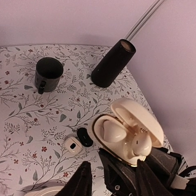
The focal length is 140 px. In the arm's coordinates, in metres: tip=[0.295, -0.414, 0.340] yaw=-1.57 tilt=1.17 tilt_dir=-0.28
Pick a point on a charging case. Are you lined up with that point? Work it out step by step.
Charging case: at (127, 131)
Spot straight below the gripper: (49, 175)
Offset right in the picture: about 0.003 m
Offset up in the picture: about 0.025 m
Picture right, in the arm's axes = (cos(yaw), sin(yaw)) = (cos(-1.57), sin(-1.57)) = (0.001, -1.000)
Picture up, in the arm's axes = (-sin(yaw), cos(yaw)) = (1.000, 0.001)
Move = offset right * picture right + offset up * picture up = 0.003 * (0.001, -1.000) + 0.025 * (1.000, 0.001) = (0.025, -0.003) m
New position = tip + move = (0.295, -0.414) + (0.025, -0.003) = (0.320, -0.417) m
Distance to move = sqrt(0.025^2 + (-0.003)^2) = 0.025 m
Lined up (within 0.02 m)? 0.025 >= 0.02, so no
